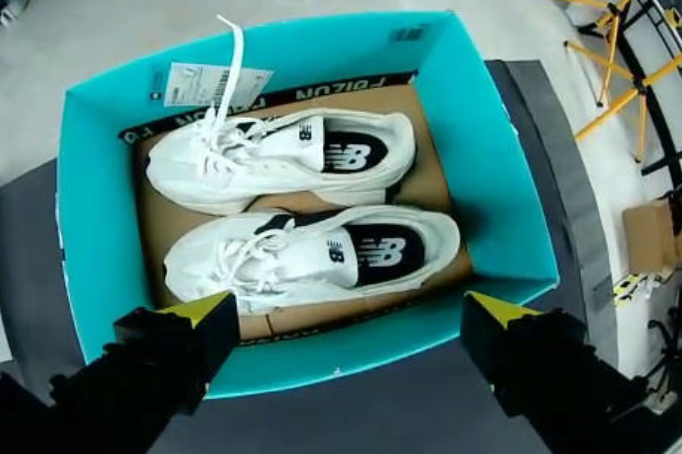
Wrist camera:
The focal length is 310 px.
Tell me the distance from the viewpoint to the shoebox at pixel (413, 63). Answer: Depth: 36 cm.
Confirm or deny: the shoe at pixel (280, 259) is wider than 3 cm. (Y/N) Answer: Y
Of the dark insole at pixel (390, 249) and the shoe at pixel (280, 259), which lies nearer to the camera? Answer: The shoe, I think.
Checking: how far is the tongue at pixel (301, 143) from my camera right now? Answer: 27 cm or so.
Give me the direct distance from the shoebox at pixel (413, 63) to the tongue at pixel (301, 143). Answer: Just about 18 cm.
